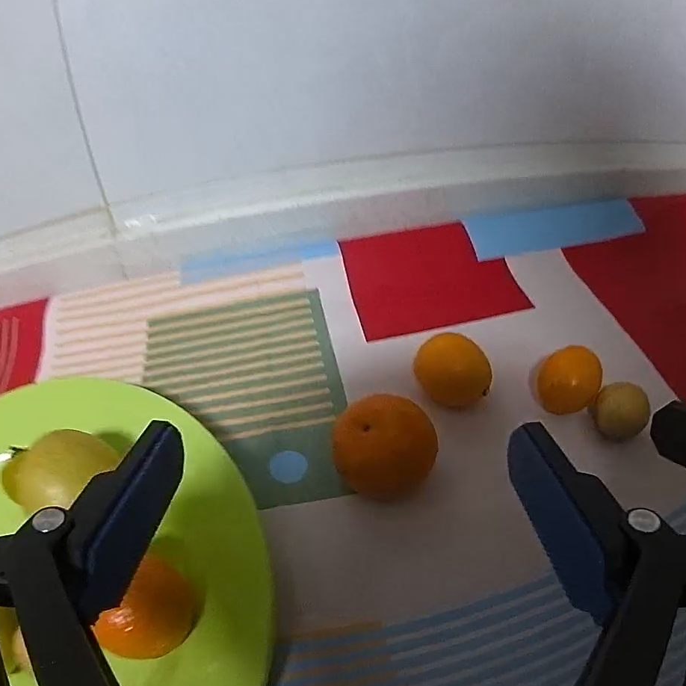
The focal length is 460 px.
Perspective aside, which is smaller, the yellow-green fruit seen at 622,403 or the large orange seen at 385,443? Answer in JSON. -> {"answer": "yellow-green fruit"}
For the green plate seen at 232,636 to end up at the large orange seen at 385,443, does it shift right or left? Answer in JSON. -> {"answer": "right"}
The yellow-green fruit seen at 622,403 is the destination. Which way should the large orange seen at 385,443 be pushed: left or right? Answer in JSON. -> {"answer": "right"}
to bring the yellow-green fruit seen at 622,403 to the green plate seen at 232,636, closer to camera or farther from camera? Answer in JSON. -> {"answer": "closer"}
Picture-wise, does getting the green plate seen at 232,636 to the yellow-green fruit seen at 622,403 require moving it down or up? Answer in JSON. -> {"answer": "up"}
Tell me whether the large orange seen at 385,443 needs to go down or up in the image to reach the green plate seen at 232,636. Answer in JSON. -> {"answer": "down"}
